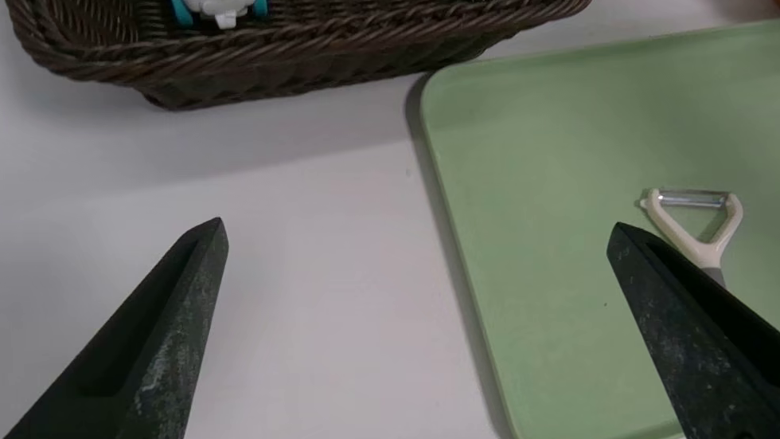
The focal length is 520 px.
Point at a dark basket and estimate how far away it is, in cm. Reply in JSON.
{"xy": [368, 21], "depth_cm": 25.4}
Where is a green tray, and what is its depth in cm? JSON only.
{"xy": [573, 129], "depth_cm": 36.6}
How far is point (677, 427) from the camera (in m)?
0.312
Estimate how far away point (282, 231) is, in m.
0.325
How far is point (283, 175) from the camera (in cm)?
33.5
